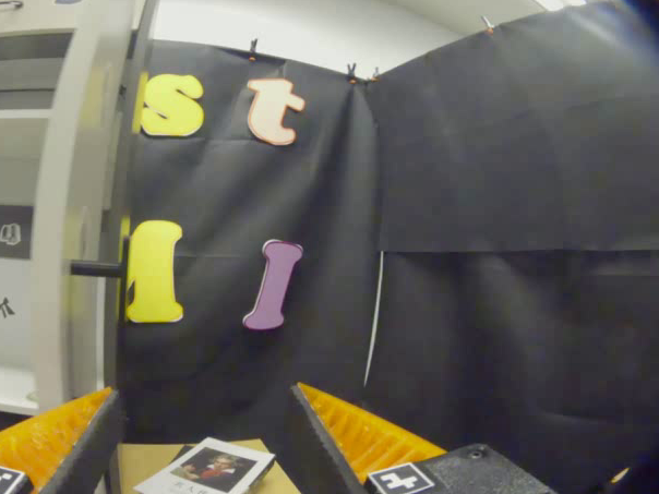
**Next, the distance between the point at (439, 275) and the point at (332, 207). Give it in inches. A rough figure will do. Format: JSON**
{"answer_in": 16}

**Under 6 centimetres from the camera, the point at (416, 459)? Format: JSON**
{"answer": false}

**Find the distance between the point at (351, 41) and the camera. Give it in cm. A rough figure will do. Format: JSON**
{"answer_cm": 118}

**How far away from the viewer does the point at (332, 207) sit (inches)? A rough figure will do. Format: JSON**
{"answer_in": 43}

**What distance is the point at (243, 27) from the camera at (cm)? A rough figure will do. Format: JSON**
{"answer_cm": 101}

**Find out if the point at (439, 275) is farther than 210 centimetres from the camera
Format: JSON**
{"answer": false}

